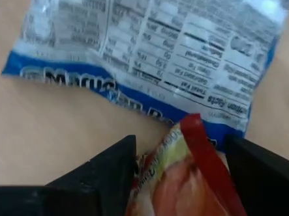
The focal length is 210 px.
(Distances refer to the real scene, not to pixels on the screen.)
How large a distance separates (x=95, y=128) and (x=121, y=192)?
0.178 ft

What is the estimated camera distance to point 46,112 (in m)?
0.13

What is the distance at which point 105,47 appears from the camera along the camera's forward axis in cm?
9.2

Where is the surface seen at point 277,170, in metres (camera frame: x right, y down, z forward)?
(0.042, 0.020, 0.064)

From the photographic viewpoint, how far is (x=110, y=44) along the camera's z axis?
0.298ft

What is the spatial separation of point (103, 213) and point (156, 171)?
1.04 inches

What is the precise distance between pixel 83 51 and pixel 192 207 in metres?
0.08

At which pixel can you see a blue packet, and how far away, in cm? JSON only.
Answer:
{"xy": [145, 47], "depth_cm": 8.7}

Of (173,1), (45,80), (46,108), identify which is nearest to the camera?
(173,1)

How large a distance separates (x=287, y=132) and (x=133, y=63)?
0.10 meters

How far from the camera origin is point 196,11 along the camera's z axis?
81mm

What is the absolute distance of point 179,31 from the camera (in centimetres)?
8.3

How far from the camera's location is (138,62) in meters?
0.09

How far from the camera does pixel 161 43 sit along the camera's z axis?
0.280 feet

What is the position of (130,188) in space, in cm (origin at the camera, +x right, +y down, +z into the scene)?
(-0.6, 3.5, 9.1)

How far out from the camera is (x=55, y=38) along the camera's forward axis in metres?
0.10

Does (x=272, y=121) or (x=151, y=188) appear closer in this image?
(x=151, y=188)
